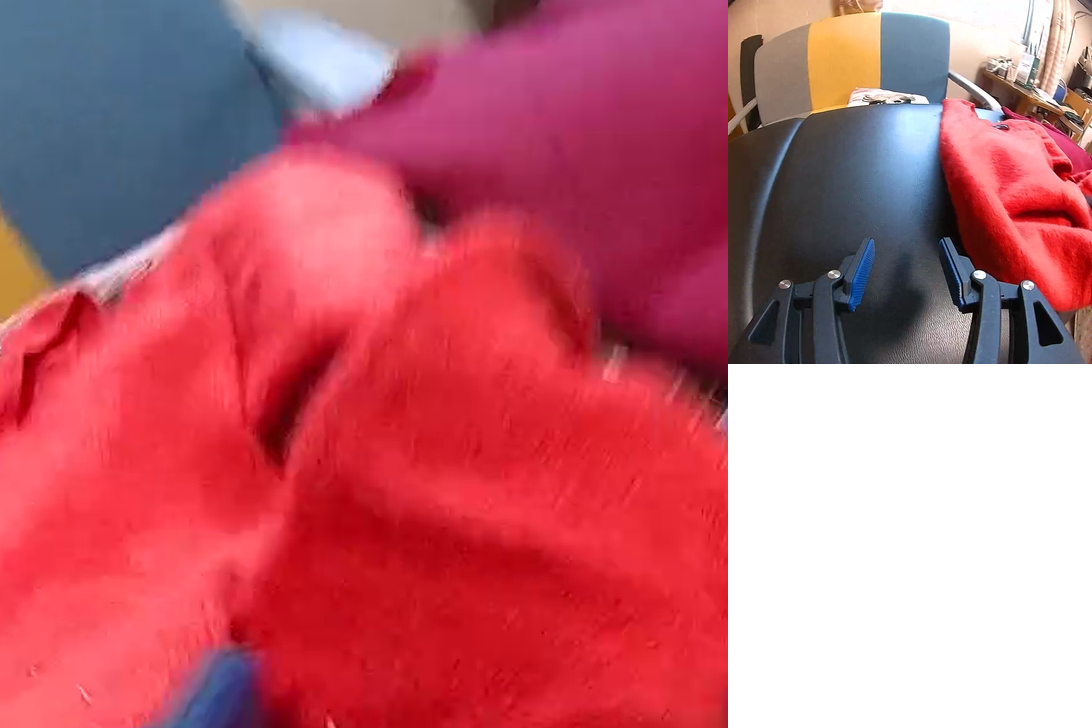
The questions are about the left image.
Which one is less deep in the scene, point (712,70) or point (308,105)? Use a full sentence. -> Comparing how far point (712,70) and point (308,105) are from the camera, the nearer is point (712,70).
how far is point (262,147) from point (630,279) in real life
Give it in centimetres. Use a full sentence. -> distance from point (630,279) to point (262,147) is roughly 80.2cm
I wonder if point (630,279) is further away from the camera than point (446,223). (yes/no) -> no
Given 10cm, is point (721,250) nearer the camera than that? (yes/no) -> no
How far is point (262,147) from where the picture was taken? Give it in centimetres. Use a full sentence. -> The scene depth at point (262,147) is 94.8cm.
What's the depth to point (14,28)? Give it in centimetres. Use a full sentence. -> Point (14,28) has a depth from the camera of 83.0cm.
